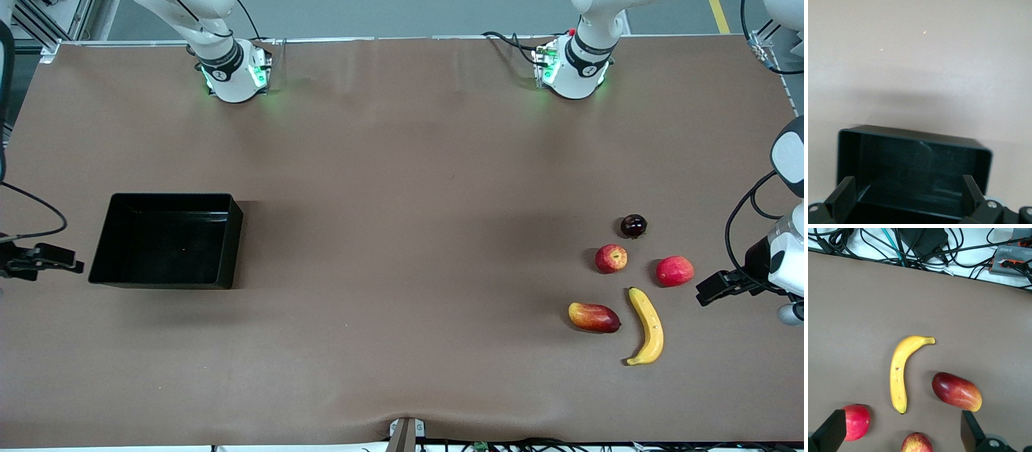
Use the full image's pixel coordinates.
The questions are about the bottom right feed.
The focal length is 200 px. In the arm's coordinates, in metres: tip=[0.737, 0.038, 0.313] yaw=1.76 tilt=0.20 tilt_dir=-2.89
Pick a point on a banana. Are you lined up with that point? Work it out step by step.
Banana: at (900, 372)
Spot straight below the gripper: (913, 386)
Gap right in the image ≈ -0.028 m
Gap up in the image ≈ 0.036 m
Image right, in the arm's axes = (cos(yaw), sin(yaw)) = (cos(1.76), sin(1.76)) = (-0.188, 0.982)
Image up, in the arm's axes = (-sin(yaw), cos(yaw)) = (-0.982, -0.188)
Move = gap right × image right + gap up × image up = -0.028 × (-0.188, 0.982) + 0.036 × (-0.982, -0.188) = (-0.030, -0.034) m
New position = tip + move = (0.737, 0.038) + (-0.030, -0.034) = (0.707, 0.004) m
Distance to move = √((-0.030)² + (-0.034)²) = 0.045 m
Lined up (within 0.02 m)? 0.045 ≥ 0.02, so no
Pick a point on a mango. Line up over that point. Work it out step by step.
Mango: at (957, 391)
Spot straight below the gripper: (913, 386)
Gap right in the image ≈ 0.095 m
Gap up in the image ≈ -0.006 m
Image right, in the arm's axes = (cos(yaw), sin(yaw)) = (cos(1.76), sin(1.76)) = (-0.188, 0.982)
Image up, in the arm's axes = (-sin(yaw), cos(yaw)) = (-0.982, -0.188)
Move = gap right × image right + gap up × image up = 0.095 × (-0.188, 0.982) + (-0.006) × (-0.982, -0.188) = (-0.012, 0.094) m
New position = tip + move = (0.737, 0.038) + (-0.012, 0.094) = (0.725, 0.132) m
Distance to move = √((-0.012)² + 0.094²) = 0.095 m
Lined up before the move (within 0.02 m)? 0.095 ≥ 0.02, so no
